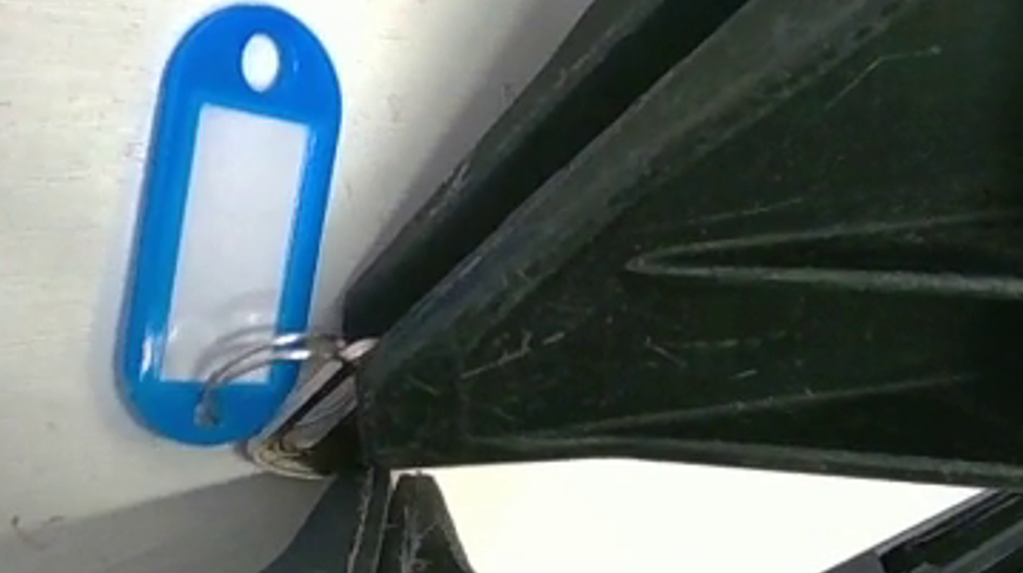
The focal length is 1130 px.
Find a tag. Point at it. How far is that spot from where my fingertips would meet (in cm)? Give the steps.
Where the fingertips would meet: pixel (389, 489), depth ≈ 14.9 cm
Tag: pixel (252, 106), depth ≈ 12.3 cm
Forward = object depth − fingertip depth = 12.3 − 14.9 = -2.6 cm
Right of the fingertips ≈ -1.4 cm
Down from the fingertips ≈ -4.5 cm
Straight-line distance = √(forward² + right² + down²) = √((-2.6)² + (-1.4)² + (-4.5)²) = 5.4 cm
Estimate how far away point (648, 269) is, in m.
0.115
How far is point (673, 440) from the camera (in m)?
0.127
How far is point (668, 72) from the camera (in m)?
0.113
